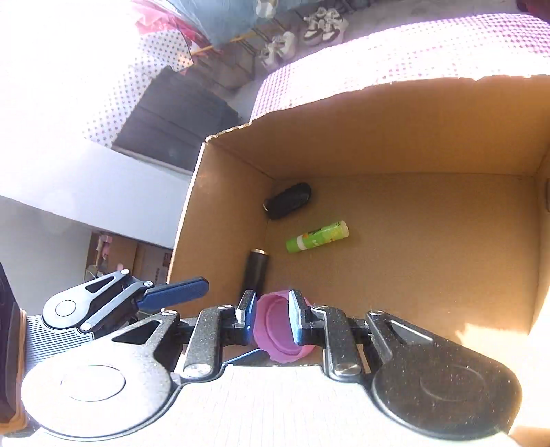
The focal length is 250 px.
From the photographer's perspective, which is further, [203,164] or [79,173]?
[79,173]

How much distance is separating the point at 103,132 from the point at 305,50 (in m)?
1.053

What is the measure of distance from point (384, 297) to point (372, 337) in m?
0.146

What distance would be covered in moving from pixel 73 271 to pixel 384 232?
4.833ft

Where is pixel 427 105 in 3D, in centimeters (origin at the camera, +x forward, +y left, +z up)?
(12.0, -9.3, 7.7)

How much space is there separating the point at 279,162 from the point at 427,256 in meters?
0.167

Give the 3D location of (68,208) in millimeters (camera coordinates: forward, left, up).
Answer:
(650, 677, 85)

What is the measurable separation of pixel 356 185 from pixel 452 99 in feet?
0.468

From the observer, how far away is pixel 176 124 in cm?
101.0

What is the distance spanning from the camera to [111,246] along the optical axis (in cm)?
90.9

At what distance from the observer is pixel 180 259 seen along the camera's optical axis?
23.3 cm

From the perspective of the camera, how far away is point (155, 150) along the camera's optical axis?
3.159 ft

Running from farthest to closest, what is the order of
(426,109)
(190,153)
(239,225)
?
(190,153)
(239,225)
(426,109)

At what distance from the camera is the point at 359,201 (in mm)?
239

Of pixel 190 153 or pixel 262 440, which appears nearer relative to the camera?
pixel 262 440

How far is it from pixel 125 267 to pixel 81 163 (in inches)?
18.03

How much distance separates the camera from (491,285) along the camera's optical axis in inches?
5.62

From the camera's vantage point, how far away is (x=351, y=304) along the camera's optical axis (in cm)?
22.3

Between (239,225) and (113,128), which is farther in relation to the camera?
(113,128)

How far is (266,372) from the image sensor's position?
0.180ft

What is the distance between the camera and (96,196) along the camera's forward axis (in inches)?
28.62

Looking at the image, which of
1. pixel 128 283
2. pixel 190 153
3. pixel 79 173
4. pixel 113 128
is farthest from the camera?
pixel 190 153

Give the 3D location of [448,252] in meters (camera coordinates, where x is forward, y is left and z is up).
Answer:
(0.174, -0.142, -0.015)
